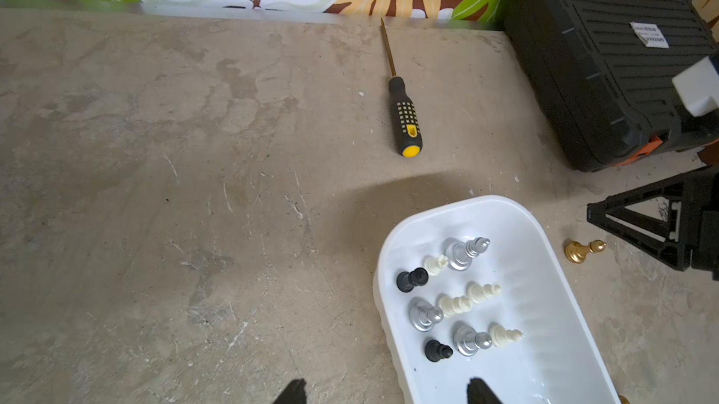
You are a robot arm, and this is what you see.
After a vertical cut through the gripper's center, which piece, left or right, should I keep to get rid of the gold pawn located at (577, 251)?
Left
If something struck the gold pawn on its left as seen in the photo, would the gold pawn move toward the edge or the middle of the frame?
The edge
